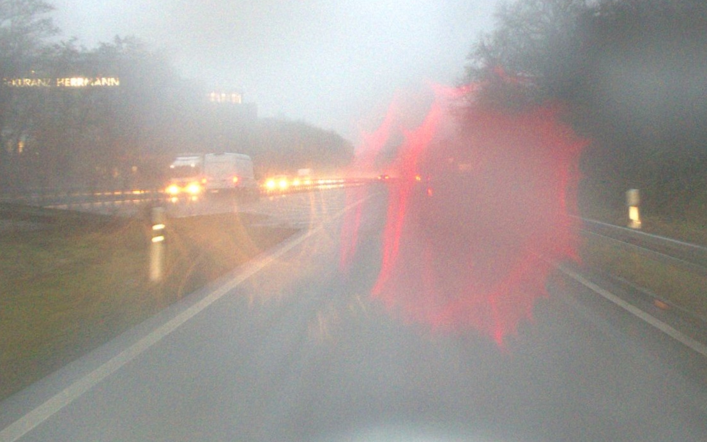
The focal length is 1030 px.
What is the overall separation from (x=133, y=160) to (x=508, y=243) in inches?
564

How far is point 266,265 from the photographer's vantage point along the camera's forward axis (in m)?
17.4

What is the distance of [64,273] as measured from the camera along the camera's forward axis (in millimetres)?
16299

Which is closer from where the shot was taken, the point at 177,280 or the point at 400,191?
the point at 177,280

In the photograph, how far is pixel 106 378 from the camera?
26.1 feet

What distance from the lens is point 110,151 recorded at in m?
14.3

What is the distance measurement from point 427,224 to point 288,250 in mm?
6807

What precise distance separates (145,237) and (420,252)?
44.1 ft

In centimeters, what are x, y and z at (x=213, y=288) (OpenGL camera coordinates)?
(-189, -86, -1430)

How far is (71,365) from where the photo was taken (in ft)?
28.7

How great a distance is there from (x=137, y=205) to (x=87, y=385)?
6975mm

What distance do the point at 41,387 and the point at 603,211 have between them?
9297 millimetres

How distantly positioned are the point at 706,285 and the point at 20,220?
41.5ft

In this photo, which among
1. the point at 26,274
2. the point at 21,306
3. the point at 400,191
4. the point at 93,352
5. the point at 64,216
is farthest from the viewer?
the point at 400,191

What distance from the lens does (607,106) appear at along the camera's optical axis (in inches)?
584

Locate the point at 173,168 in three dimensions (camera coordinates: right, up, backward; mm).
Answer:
(-2486, 698, -14526)

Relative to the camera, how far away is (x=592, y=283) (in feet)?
48.8

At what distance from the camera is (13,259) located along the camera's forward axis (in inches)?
702

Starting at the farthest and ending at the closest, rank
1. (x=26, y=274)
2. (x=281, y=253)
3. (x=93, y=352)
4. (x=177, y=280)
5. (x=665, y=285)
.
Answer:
(x=281, y=253) > (x=26, y=274) > (x=177, y=280) > (x=665, y=285) > (x=93, y=352)

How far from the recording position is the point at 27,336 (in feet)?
32.4

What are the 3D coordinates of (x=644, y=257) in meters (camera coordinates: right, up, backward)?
(4.21, -0.52, -14.71)

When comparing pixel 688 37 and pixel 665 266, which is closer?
pixel 665 266

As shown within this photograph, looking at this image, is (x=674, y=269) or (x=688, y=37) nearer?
(x=674, y=269)
